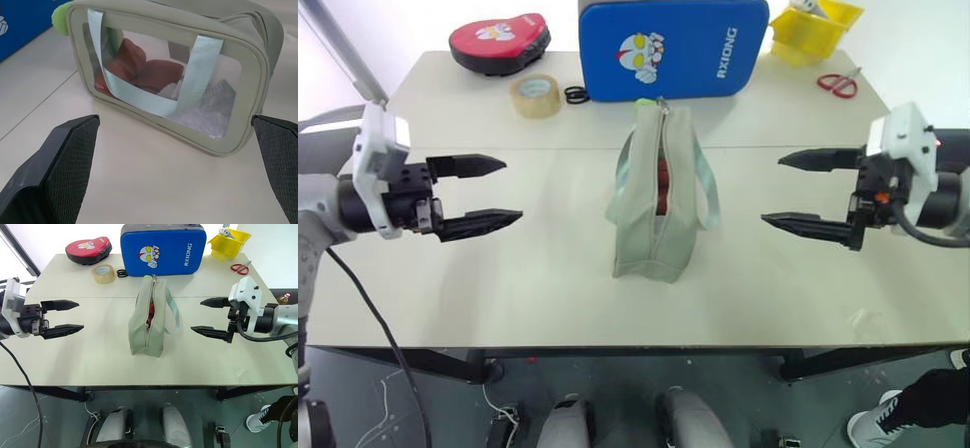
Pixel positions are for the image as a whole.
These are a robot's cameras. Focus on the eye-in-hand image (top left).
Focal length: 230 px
the green plush keychain at (61, 14) depth from viewpoint:
291 mm
depth reading for the point at (42, 92):
384 mm
the point at (200, 15) or the point at (180, 195) nearer camera:
The point at (200, 15)
distance from camera to the point at (229, 55):
202 mm
